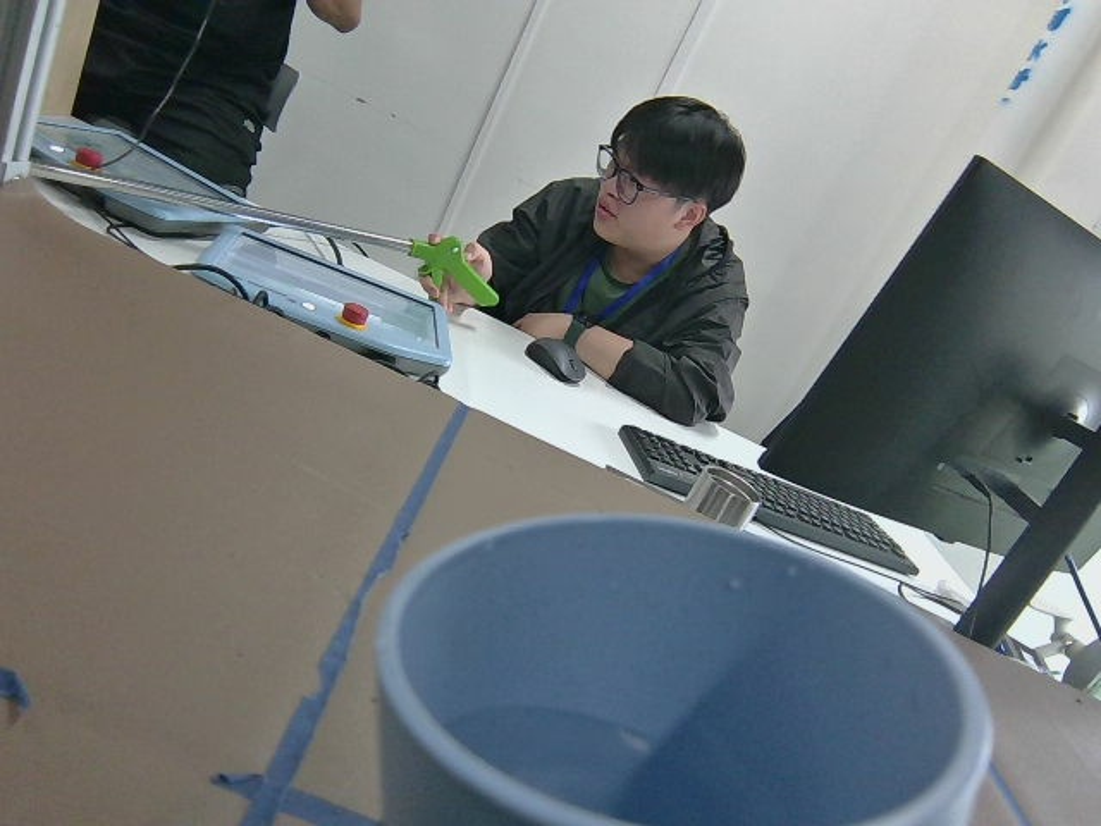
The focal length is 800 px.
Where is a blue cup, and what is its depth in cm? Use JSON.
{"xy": [587, 670], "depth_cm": 17.0}
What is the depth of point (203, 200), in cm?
97.9
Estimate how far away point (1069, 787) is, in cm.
56.8
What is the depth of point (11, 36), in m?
0.54
